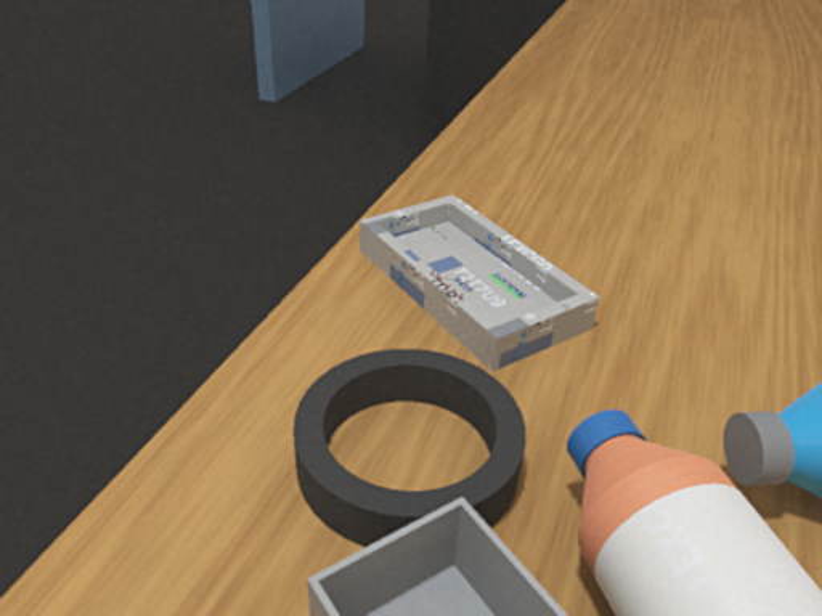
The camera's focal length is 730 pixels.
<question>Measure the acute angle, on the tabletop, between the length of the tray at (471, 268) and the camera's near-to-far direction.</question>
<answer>35°</answer>
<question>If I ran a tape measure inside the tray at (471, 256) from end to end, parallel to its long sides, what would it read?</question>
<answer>12.2 cm</answer>
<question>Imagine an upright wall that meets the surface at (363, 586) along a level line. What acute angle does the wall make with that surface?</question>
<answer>0°</answer>
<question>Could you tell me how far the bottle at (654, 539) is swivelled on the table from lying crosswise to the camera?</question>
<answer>74°</answer>
